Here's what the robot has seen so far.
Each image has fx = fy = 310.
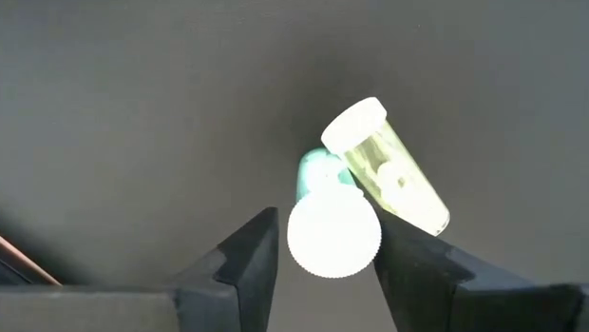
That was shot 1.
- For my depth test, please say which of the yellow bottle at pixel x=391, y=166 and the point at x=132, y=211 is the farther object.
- The point at x=132, y=211.
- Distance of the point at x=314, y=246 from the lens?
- 80 millimeters.
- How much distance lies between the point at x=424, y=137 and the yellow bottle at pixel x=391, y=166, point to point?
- 28 millimeters.
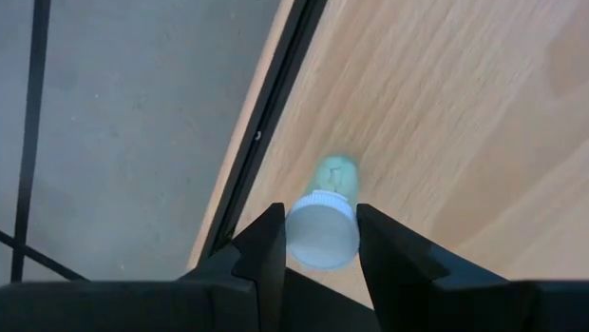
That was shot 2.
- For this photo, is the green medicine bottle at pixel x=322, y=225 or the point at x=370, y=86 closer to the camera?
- The green medicine bottle at pixel x=322, y=225.
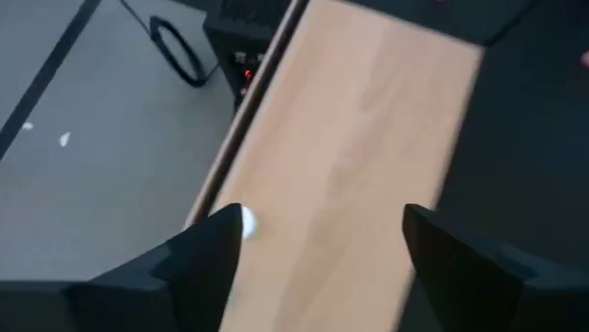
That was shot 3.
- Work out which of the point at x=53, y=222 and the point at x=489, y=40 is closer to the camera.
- The point at x=489, y=40.
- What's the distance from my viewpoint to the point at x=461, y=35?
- 387 millimeters.
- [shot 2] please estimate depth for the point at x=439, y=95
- 140 millimeters.
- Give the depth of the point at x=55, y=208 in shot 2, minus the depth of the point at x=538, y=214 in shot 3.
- 957 millimeters.
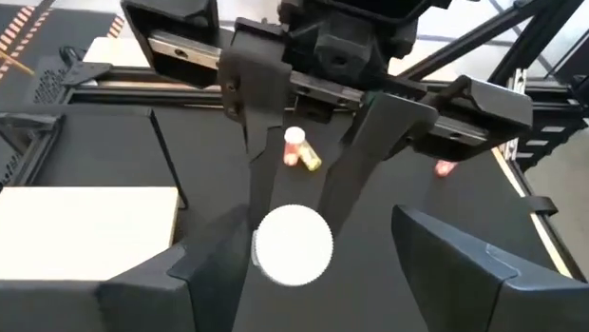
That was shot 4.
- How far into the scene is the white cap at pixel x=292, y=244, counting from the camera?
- 106 millimeters.
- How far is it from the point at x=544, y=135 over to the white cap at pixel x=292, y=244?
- 770 millimeters.
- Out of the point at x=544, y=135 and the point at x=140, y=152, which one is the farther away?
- The point at x=544, y=135.
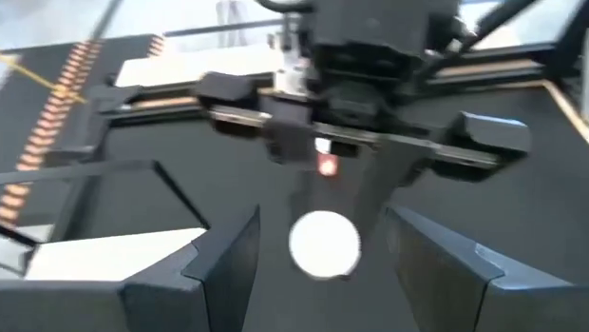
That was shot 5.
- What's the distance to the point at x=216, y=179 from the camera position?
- 438 millimeters.
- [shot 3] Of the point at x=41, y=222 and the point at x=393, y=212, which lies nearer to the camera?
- The point at x=393, y=212.
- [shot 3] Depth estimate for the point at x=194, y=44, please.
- 1361 millimeters.
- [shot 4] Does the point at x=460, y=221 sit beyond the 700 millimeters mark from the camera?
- No.
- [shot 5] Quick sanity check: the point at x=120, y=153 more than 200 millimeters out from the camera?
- Yes.
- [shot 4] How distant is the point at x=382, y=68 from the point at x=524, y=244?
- 438 millimeters.
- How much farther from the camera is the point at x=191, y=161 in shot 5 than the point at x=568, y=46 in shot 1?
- 331 millimeters.
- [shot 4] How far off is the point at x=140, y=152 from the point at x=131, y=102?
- 111 millimeters.
